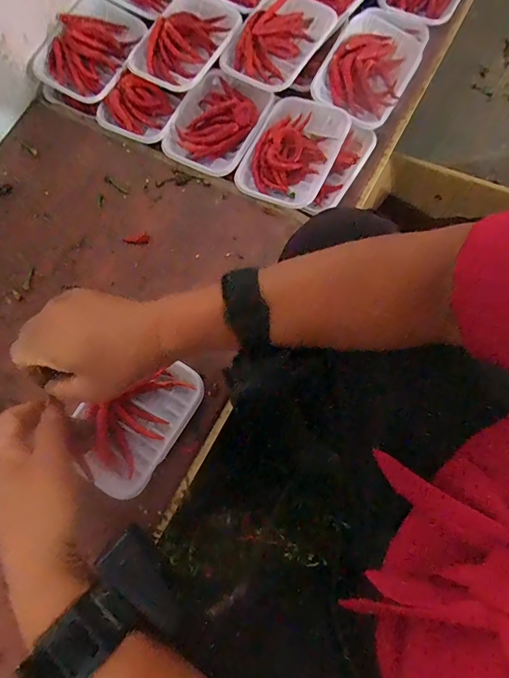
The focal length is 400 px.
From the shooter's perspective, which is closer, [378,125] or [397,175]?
[378,125]

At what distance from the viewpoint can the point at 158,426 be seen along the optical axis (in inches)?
14.82

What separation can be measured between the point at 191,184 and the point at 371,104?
0.23 meters

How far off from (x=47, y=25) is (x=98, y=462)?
0.51m

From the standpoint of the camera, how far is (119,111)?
0.48 m

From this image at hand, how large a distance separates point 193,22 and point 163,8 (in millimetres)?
63

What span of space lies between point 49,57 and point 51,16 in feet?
0.14

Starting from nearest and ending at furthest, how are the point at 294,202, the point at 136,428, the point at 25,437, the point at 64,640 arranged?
the point at 64,640 < the point at 25,437 < the point at 136,428 < the point at 294,202

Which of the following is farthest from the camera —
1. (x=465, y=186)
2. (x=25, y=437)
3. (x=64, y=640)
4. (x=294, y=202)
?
(x=465, y=186)

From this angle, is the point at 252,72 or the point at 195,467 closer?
the point at 195,467

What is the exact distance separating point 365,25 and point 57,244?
0.46m

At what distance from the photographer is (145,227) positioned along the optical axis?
1.466 feet

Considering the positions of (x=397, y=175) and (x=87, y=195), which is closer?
(x=87, y=195)

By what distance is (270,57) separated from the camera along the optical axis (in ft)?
1.60

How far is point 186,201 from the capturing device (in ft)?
1.51

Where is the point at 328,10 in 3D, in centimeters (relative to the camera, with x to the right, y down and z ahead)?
(8.7, -39.0, 50.4)

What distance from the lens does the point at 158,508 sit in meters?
0.36

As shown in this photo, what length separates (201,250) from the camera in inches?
17.41

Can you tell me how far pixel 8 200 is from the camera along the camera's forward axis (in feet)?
1.50

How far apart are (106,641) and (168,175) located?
44.2 cm

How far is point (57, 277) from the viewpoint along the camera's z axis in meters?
0.43

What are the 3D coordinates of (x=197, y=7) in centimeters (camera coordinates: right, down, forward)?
(-7.0, -39.7, 50.2)

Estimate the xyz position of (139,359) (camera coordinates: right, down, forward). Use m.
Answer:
(-0.082, 0.015, 0.280)
